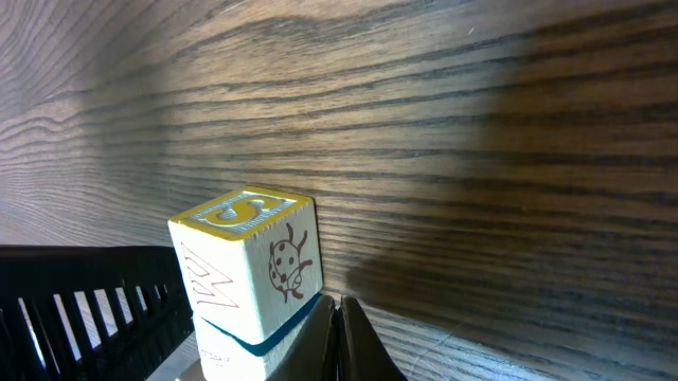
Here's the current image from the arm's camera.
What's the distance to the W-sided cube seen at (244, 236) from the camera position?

approximately 8.1 cm

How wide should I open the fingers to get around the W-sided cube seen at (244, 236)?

approximately 3.9 cm

